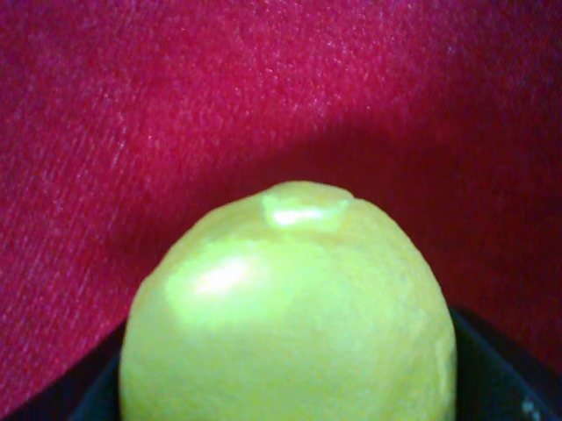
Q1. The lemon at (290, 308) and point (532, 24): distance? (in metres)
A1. I'd say 0.090 m.

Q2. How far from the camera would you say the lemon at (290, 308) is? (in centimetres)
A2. It's roughly 7.6 cm from the lens.

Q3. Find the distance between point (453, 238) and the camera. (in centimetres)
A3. About 12.8 cm.

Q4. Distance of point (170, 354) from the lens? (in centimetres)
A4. About 7.7 cm.

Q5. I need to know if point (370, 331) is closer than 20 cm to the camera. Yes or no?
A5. yes

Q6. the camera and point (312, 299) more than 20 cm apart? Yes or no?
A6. no

